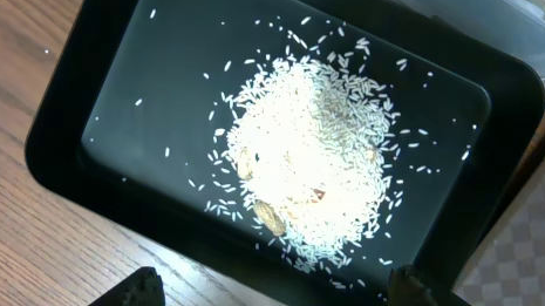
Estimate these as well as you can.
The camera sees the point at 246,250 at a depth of 0.26 m.
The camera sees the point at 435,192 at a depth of 0.26 m.
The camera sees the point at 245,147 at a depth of 0.26 m.
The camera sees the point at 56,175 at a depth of 0.25 m.
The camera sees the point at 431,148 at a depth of 0.26 m.
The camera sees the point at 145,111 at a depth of 0.27 m.
